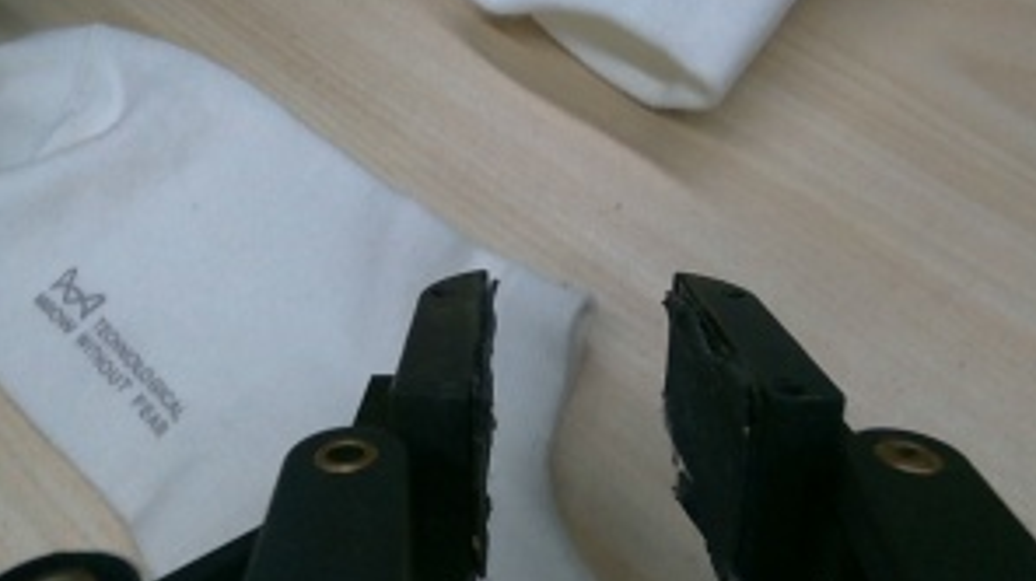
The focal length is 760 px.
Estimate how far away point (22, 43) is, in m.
0.18
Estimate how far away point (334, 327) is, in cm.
15.1
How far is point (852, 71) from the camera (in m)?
0.17
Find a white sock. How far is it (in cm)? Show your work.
Position in the image: (176, 267)
Endpoints: (144, 554), (377, 184)
Span in the image = √((377 − 144)² + (554 − 184)²) = 437 px
Real span ≈ 8.4 cm
Distance = focal length × real span ÷ span in the image = 760 × 8.4 ÷ 437 = 14.6 cm
